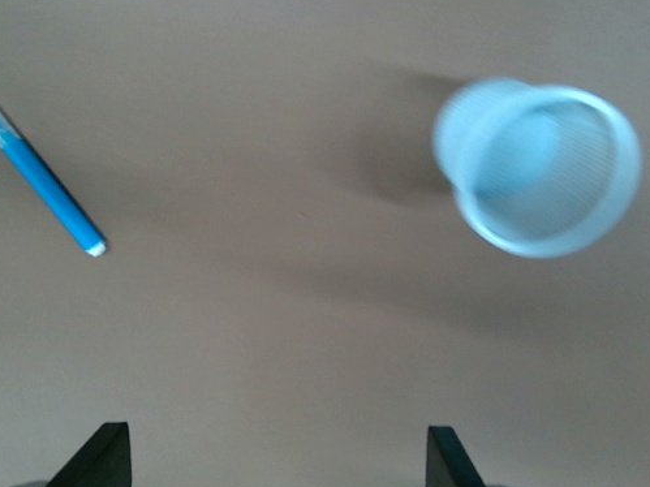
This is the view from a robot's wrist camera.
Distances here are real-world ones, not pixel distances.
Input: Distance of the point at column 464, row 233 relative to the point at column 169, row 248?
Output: 8.9 inches.
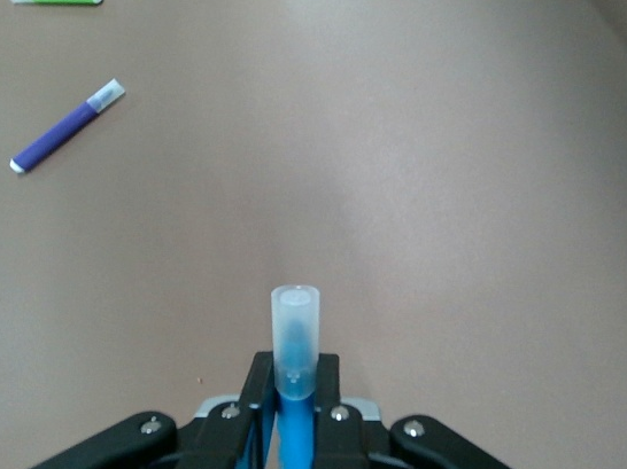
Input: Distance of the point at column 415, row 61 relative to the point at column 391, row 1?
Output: 3.0 inches.
